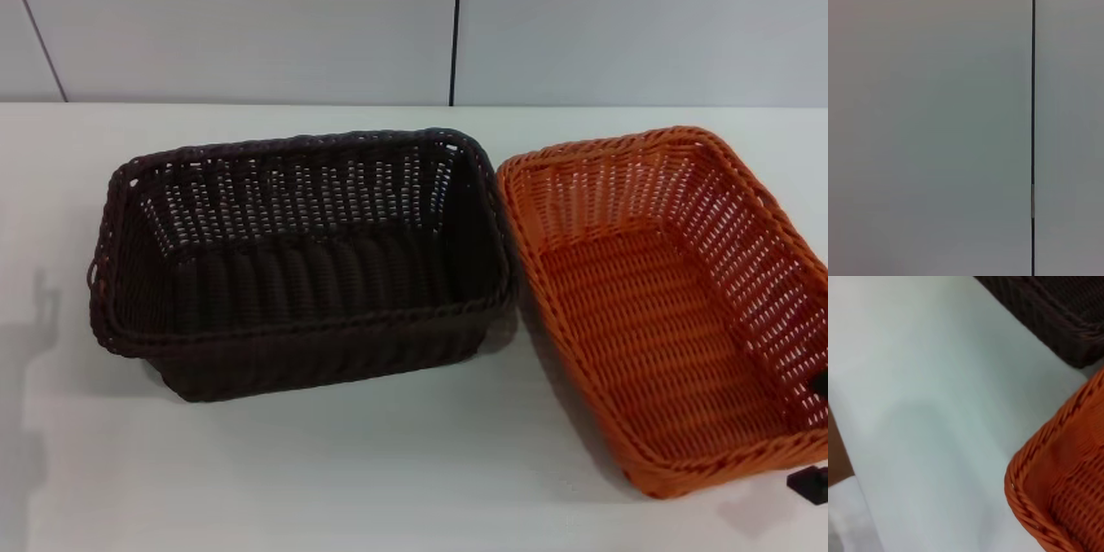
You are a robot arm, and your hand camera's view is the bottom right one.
<question>Camera distance of the brown basket at [1079, 310]? Roughly is fine. Don't use digits.</question>
<answer>thirty-eight centimetres</answer>
<question>Estimate how far from the lens the spot at [926, 316] is. Roughly is fine. Don't use digits.</question>
<answer>forty-two centimetres</answer>
<question>Is the distance from the camera to the spot at [1098, 286] smaller than the distance from the camera to the spot at [1047, 491]?</question>
<answer>no</answer>
<question>What's the straight distance from the brown basket at [1079, 310] over to the spot at [926, 316]? Roughly is fine. Don't use digits.</question>
<answer>eighteen centimetres</answer>
<question>The spot at [931, 355] — depth? Roughly is fine. Don't use digits.</question>
<answer>forty centimetres</answer>
<question>Order the spot at [839, 533] and the spot at [1026, 468] by distance to the camera: which is closest?</question>
<answer>the spot at [1026, 468]</answer>
<question>What distance separates the spot at [977, 330] from the camera? Roughly is fine. Don't use digits.</question>
<answer>forty centimetres</answer>
